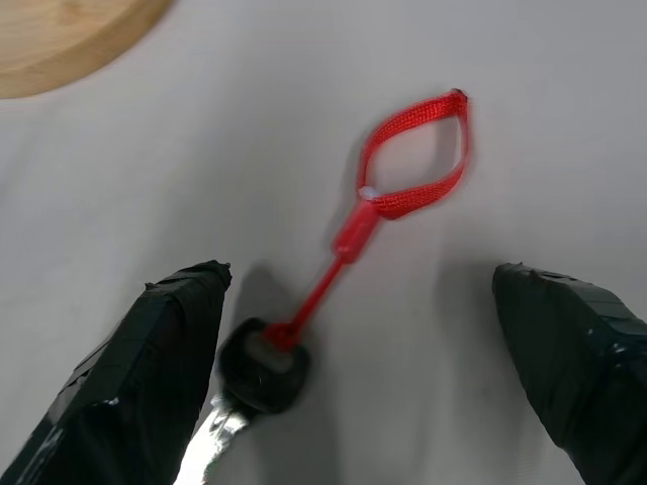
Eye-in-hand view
Q: To nest the small dark key at (x=264, y=376) onto the red keychain, which horizontal direction must the small dark key at (x=264, y=376) move as the camera sees it: left or right?
A: right
Q: If the photo were a map with north at the top, would the red keychain be north of the small dark key at (x=264, y=376)?
A: yes
Q: Which sits closer to the frame's right border: the red keychain or the small dark key at (x=264, y=376)?
A: the red keychain
